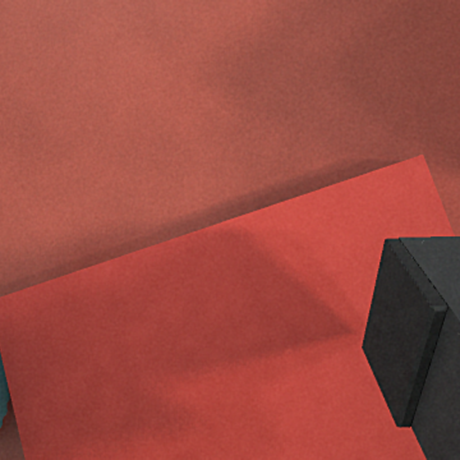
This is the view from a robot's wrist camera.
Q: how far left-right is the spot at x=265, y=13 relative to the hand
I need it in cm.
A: right 2.9 centimeters
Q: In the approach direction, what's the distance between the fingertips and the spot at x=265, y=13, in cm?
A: approx. 6.1 centimeters
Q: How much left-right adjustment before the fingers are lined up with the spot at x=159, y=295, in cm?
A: right 0.3 centimeters
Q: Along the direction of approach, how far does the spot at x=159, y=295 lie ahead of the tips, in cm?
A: approx. 2.2 centimeters
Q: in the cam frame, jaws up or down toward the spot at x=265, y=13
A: up
